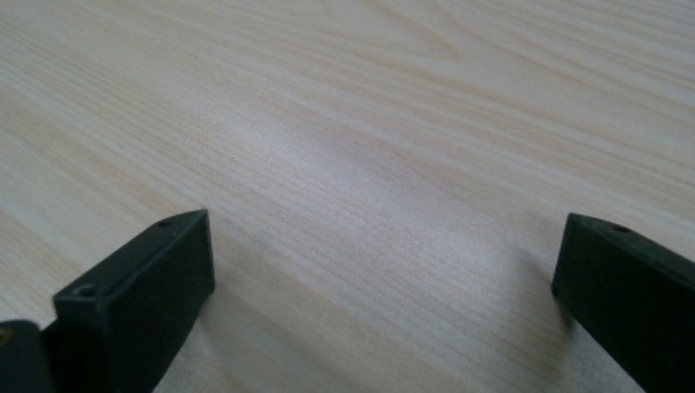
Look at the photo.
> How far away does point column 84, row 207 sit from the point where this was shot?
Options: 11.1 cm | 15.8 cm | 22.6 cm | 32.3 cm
11.1 cm
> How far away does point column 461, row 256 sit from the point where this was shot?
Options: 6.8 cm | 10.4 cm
10.4 cm
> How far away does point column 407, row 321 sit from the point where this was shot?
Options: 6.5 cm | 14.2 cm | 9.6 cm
9.6 cm
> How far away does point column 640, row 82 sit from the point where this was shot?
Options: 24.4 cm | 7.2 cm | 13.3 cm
13.3 cm
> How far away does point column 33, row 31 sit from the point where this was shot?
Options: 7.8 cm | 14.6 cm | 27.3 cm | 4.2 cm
14.6 cm
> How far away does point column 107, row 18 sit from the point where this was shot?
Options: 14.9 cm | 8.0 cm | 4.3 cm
14.9 cm
